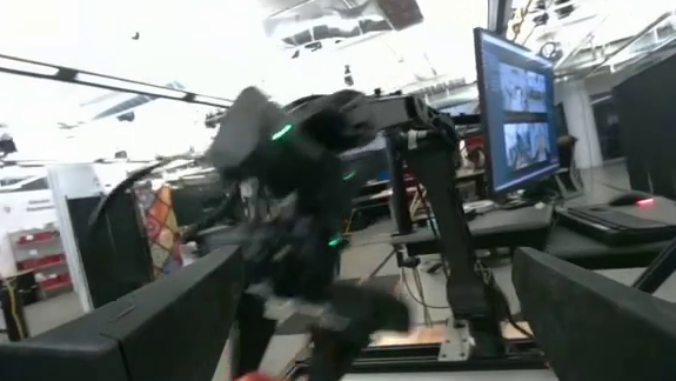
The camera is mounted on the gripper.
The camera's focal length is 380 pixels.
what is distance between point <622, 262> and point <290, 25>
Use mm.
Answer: 3772 mm
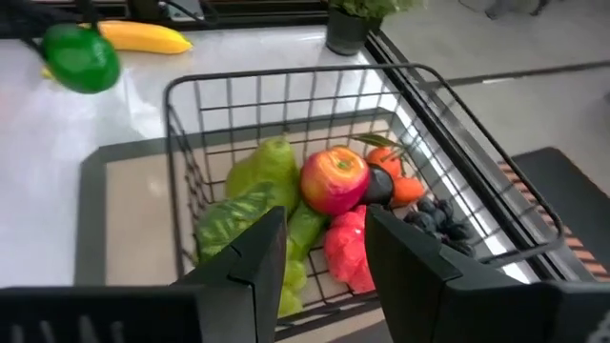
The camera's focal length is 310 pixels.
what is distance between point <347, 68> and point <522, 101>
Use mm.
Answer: 2198 mm
